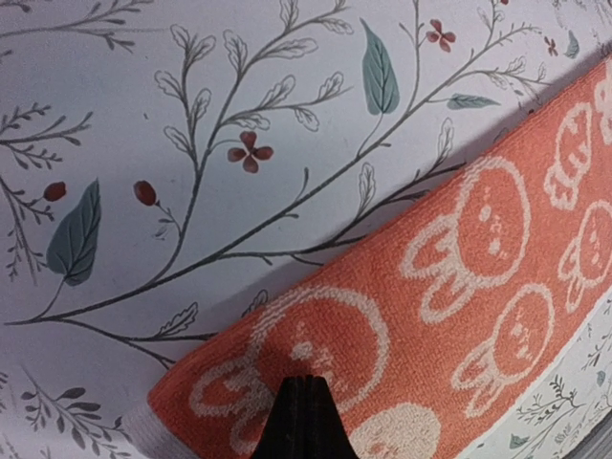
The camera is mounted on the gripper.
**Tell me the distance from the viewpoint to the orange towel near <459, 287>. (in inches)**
That's 4.2 inches.

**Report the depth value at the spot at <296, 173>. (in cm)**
9.6 centimeters from the camera.

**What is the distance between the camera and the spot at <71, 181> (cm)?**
It's about 8.1 centimeters away.

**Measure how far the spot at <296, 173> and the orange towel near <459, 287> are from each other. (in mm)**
Somewhere around 70 millimeters.

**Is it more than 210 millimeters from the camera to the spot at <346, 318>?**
no

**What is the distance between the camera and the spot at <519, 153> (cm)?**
Estimated at 11.0 centimeters.

